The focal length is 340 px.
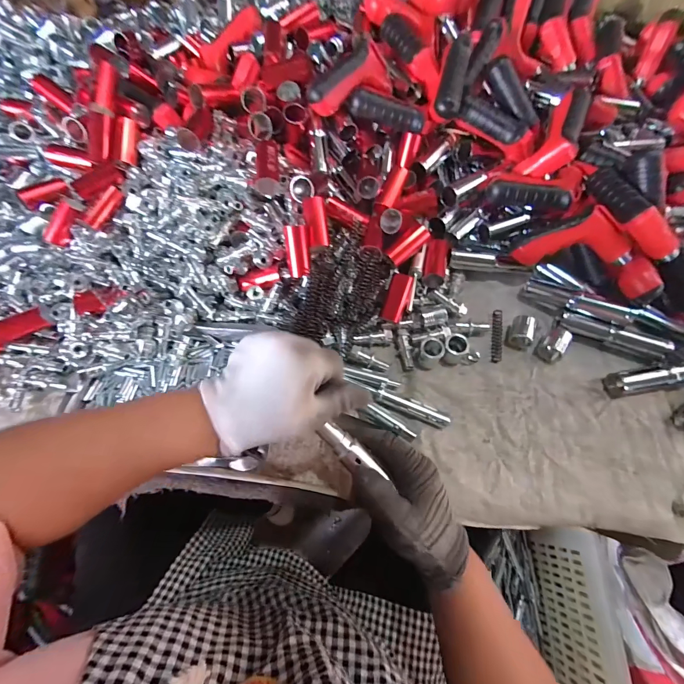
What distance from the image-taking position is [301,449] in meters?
0.390

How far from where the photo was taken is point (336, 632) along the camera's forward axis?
0.880ft

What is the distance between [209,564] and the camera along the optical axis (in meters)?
0.484

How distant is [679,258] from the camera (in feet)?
1.375

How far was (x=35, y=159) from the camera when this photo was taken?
0.530m

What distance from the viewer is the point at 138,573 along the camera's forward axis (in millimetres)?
532

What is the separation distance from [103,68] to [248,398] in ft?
1.676

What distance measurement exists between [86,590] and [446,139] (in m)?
0.833

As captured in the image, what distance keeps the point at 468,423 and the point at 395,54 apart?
52.8 cm

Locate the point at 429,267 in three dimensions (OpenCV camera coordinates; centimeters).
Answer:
(11.7, -9.9, 45.0)

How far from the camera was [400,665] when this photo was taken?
0.412m

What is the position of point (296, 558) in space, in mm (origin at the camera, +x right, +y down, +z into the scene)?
(-70, 333, 517)

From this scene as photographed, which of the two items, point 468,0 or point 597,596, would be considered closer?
point 468,0

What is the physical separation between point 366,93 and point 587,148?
0.314 m

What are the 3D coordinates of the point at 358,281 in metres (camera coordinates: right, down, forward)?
(0.022, -0.080, 0.441)

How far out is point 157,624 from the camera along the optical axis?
23.3cm

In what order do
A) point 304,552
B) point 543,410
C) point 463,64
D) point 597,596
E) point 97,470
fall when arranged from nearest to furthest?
point 97,470 → point 543,410 → point 463,64 → point 597,596 → point 304,552

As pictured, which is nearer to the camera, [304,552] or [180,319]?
[180,319]

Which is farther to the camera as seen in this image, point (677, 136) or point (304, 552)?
point (304, 552)

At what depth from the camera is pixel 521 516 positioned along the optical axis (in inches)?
14.00

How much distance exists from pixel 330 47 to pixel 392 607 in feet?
2.650

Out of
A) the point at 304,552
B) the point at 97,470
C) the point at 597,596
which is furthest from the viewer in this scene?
the point at 304,552
